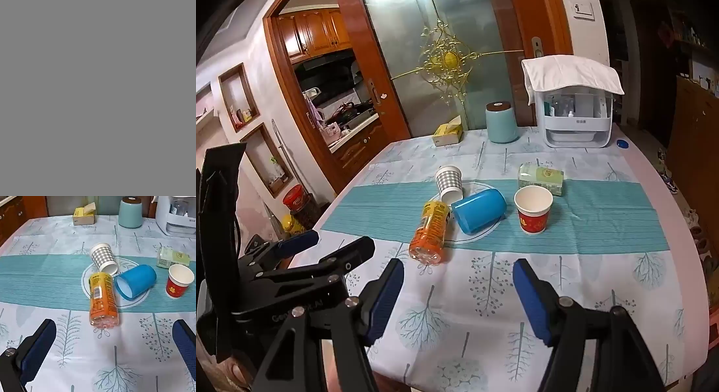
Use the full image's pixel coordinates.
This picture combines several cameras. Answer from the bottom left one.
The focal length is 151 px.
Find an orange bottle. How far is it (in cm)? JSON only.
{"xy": [103, 299], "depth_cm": 31.4}
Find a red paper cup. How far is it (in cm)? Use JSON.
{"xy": [179, 281], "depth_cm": 33.7}
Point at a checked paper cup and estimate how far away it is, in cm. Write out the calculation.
Pixel: (103, 258)
Edge pixels: (94, 264), (113, 256)
Span in the image = sqrt((113 - 94)^2 + (264 - 256)^2) = 21 px
Actual span ≈ 5.9 cm
Distance from the camera = focal length * actual span / span in the image = 151 * 5.9 / 21 = 42.4 cm
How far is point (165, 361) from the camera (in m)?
0.274
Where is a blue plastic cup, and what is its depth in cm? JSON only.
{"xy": [135, 283], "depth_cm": 35.9}
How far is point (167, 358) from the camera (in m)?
0.278
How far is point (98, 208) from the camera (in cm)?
78.8
